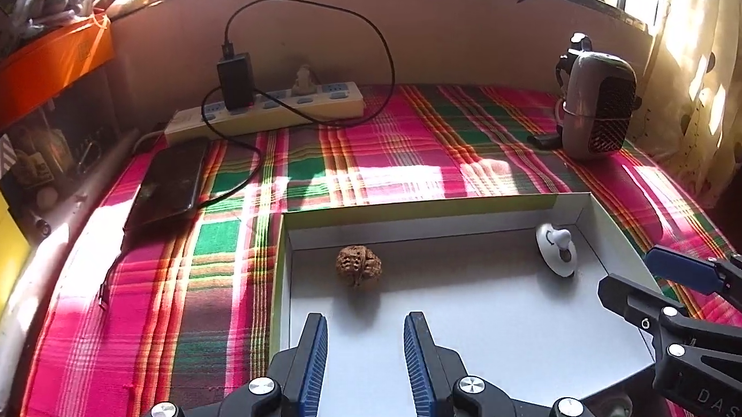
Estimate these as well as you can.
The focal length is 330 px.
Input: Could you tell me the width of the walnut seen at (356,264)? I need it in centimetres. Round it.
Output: Approximately 3 cm.
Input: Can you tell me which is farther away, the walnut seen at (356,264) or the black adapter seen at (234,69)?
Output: It would be the black adapter.
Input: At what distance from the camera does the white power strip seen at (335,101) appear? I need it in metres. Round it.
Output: Its depth is about 0.37 m.
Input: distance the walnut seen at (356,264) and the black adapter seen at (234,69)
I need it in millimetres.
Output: Roughly 304 mm in a straight line.
